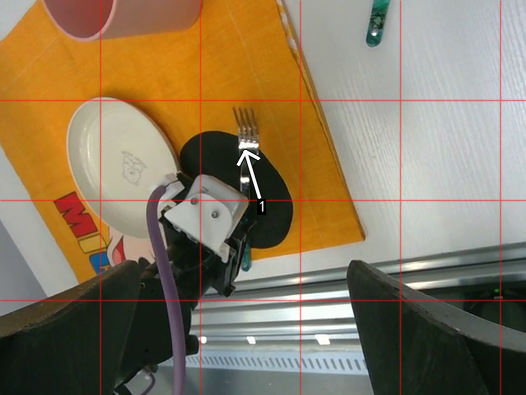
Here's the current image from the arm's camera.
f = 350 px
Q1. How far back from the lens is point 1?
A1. 0.393 m

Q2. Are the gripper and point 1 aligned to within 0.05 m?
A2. no

